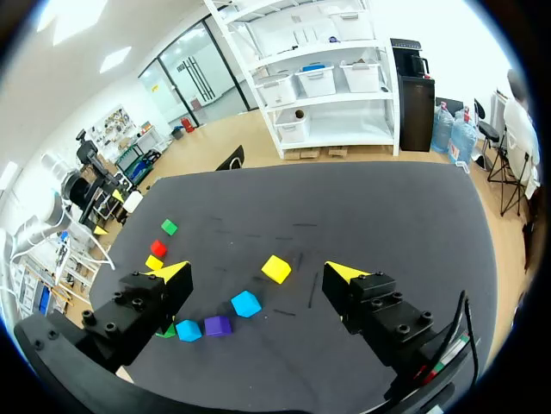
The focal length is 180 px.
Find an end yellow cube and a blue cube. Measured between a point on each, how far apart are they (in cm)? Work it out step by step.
End yellow cube: pixel (276, 267), depth ≈ 25.8 cm
Blue cube: pixel (245, 304), depth ≈ 23.4 cm
Offset across the image ≈ 6.8 cm
Depth offset = 25.8 - 23.4 = 2.4 cm
Total distance = √(offset across the image² + depth offset²) = √(6.8² + 2.4²) = 7.2 cm
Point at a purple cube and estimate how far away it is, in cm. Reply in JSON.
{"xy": [217, 327], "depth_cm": 21.9}
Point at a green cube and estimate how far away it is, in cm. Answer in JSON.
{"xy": [169, 226], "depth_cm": 44.9}
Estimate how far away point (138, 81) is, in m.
3.266
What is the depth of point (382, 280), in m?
0.063
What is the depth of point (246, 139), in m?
2.493
